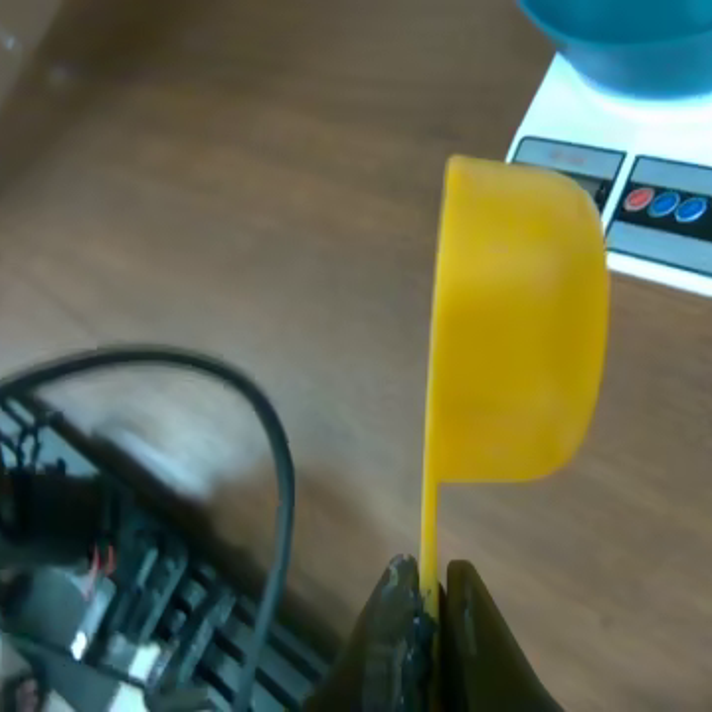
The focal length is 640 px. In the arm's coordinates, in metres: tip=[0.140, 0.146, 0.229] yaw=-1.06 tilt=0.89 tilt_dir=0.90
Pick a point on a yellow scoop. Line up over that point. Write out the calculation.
Yellow scoop: pixel (521, 260)
Where the gripper would land: (662, 601)
Offset right in the picture ~ 0.017 m, ignoring height (the point only appears left of the landing spot because of the viewpoint)
Offset up in the picture ~ 0.048 m
Picture right, in the arm's axes = (cos(yaw), sin(yaw)) = (cos(-1.06), sin(-1.06)) = (0.489, -0.872)
Picture up, in the arm's axes = (-sin(yaw), cos(yaw)) = (0.872, 0.489)
Move = offset right * picture right + offset up * picture up = 0.017 * (0.489, -0.872) + 0.048 * (0.872, 0.489) = (0.050, 0.009) m
Goal = tip + move = (0.140, 0.146) + (0.050, 0.009) = (0.190, 0.155) m
Length of the move = sqrt(0.050**2 + 0.009**2) = 0.051 m
Lined up before the move (within 0.02 m)? 0.051 >= 0.02, so no
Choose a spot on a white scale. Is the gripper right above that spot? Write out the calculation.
White scale: pixel (703, 149)
Where the gripper would land: (662, 601)
Offset right in the picture ~ 0.050 m
Offset up in the picture ~ 0.223 m
Picture right, in the arm's axes = (cos(yaw), sin(yaw)) = (cos(-1.06), sin(-1.06)) = (0.489, -0.872)
Picture up, in the arm's axes = (-sin(yaw), cos(yaw)) = (0.872, 0.489)
Move = offset right * picture right + offset up * picture up = 0.050 * (0.489, -0.872) + 0.223 * (0.872, 0.489) = (0.219, 0.065) m
Goal = tip + move = (0.140, 0.146) + (0.219, 0.065) = (0.359, 0.211) m
Length of the move = sqrt(0.219**2 + 0.065**2) = 0.228 m
Lined up (within 0.02 m)? 0.228 >= 0.02, so no
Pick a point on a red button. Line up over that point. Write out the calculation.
Red button: pixel (639, 196)
Where the gripper would land: (662, 601)
Offset right in the picture ~ 0.015 m, ignoring height (the point only appears left of the landing spot because of the viewpoint)
Offset up in the picture ~ 0.205 m
Picture right, in the arm's axes = (cos(yaw), sin(yaw)) = (cos(-1.06), sin(-1.06)) = (0.489, -0.872)
Picture up, in the arm's axes = (-sin(yaw), cos(yaw)) = (0.872, 0.489)
Move = offset right * picture right + offset up * picture up = 0.015 * (0.489, -0.872) + 0.205 * (0.872, 0.489) = (0.186, 0.087) m
Goal = tip + move = (0.140, 0.146) + (0.186, 0.087) = (0.326, 0.233) m
Length of the move = sqrt(0.186**2 + 0.087**2) = 0.205 m
Lined up before the move (within 0.02 m)? 0.205 >= 0.02, so no
